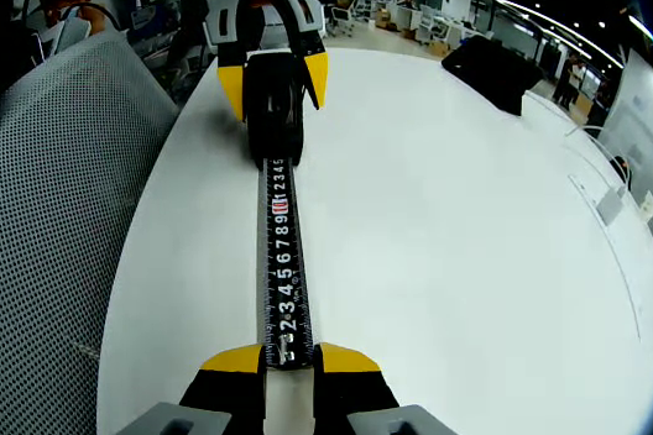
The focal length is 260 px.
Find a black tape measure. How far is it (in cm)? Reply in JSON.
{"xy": [286, 307], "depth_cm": 12.8}
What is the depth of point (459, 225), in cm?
17.5
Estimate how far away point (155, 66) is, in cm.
81.5
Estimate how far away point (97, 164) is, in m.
0.188
